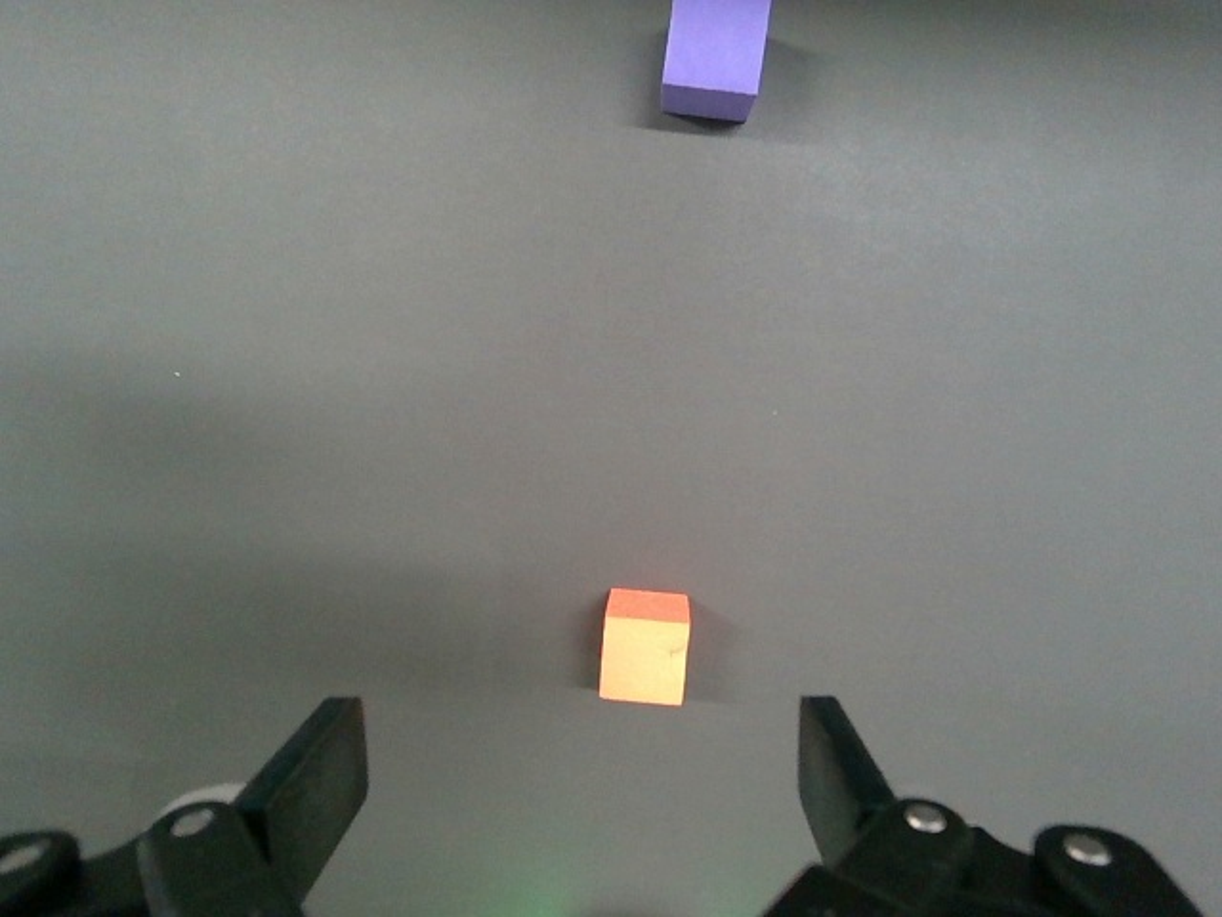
Question: Can you tell whether the orange block at (646, 625) is broader than 0.1 metres?
Answer: No

Question: I'm wondering how far the orange block at (646, 625) is from the purple block at (715, 42). (Unit: m) No need to be exact. Answer in a sentence.
Answer: The distance is about 0.39 metres.

